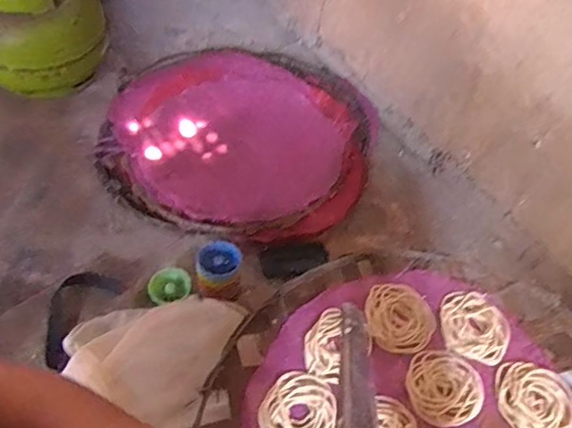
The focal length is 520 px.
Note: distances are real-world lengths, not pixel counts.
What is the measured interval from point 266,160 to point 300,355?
0.51 metres

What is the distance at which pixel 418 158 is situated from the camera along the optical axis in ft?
3.27

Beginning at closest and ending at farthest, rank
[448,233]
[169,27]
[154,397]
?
1. [154,397]
2. [448,233]
3. [169,27]

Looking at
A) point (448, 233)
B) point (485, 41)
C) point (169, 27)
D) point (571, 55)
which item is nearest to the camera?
point (571, 55)

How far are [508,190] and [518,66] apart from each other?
20.4 cm

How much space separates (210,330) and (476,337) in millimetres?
297

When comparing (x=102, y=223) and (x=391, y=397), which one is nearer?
(x=391, y=397)

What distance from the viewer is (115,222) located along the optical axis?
2.827 feet

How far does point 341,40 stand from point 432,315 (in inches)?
28.49

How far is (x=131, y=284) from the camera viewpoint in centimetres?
79.7

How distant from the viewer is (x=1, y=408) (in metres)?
0.33

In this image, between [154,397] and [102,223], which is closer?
[154,397]

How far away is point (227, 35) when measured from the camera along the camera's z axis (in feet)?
4.11

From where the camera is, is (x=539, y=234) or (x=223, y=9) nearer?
(x=539, y=234)

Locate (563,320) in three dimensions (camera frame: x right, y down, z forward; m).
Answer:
(0.290, 0.112, 0.539)

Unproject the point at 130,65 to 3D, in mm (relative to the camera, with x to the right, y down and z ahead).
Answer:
(-351, -336, 1164)

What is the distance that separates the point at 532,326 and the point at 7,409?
0.48 metres

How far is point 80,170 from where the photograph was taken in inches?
36.29

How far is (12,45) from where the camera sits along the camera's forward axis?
903 mm

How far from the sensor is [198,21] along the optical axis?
1.24 m

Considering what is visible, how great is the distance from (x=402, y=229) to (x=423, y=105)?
0.24 m

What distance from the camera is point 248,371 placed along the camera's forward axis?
18.20 inches

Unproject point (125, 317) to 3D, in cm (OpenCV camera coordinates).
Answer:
(-22.5, 14.5, 72.3)
